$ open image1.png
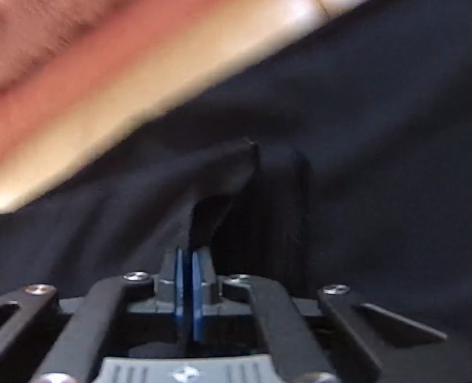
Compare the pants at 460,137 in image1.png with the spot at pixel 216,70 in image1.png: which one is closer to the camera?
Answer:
the pants at 460,137 in image1.png
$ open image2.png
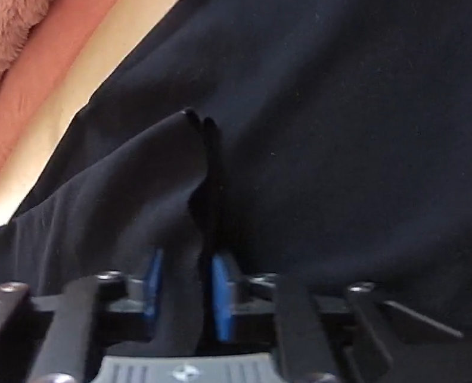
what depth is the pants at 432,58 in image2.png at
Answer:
0.113 m
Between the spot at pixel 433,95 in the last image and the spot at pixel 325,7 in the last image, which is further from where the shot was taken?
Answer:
the spot at pixel 325,7 in the last image
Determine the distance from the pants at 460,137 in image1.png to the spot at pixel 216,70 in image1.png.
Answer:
0.167 m
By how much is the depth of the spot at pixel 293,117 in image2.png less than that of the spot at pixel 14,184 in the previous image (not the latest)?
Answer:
0.250 m
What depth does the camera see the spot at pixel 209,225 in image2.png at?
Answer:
0.146 m
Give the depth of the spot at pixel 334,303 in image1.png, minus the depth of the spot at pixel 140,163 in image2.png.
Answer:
-0.086 m
